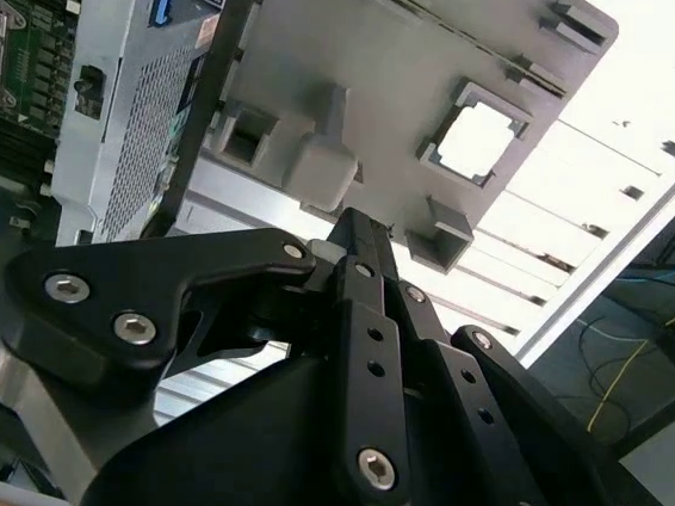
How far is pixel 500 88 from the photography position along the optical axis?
1.084 ft

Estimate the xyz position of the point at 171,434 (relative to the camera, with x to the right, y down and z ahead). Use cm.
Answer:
(-2.2, 2.4, 6.2)

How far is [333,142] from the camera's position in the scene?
0.222 m

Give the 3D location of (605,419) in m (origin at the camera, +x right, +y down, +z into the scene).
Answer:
(0.988, 0.614, 1.736)

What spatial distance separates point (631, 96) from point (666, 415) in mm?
1803

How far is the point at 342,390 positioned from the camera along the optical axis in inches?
2.91

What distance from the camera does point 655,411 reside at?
1705 mm

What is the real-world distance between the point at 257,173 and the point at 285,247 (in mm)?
268

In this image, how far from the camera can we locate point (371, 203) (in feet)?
1.241

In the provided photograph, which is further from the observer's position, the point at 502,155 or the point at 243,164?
the point at 502,155

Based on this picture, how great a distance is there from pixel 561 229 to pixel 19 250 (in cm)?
40.8

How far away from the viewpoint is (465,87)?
1.047ft

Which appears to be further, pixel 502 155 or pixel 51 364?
pixel 502 155

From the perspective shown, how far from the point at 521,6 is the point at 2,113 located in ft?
1.197

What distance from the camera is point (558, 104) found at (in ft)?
1.100

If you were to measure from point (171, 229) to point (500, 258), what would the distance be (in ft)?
0.927

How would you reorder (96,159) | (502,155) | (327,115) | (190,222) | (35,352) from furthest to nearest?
1. (190,222)
2. (502,155)
3. (327,115)
4. (96,159)
5. (35,352)

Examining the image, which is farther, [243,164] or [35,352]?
[243,164]

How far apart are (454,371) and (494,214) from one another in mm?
317

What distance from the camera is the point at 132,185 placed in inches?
10.41

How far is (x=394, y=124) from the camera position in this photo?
0.345 meters

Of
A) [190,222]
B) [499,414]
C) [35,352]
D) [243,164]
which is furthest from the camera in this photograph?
[190,222]

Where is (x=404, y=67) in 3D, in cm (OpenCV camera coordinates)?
(4.6, -12.7, 32.5)
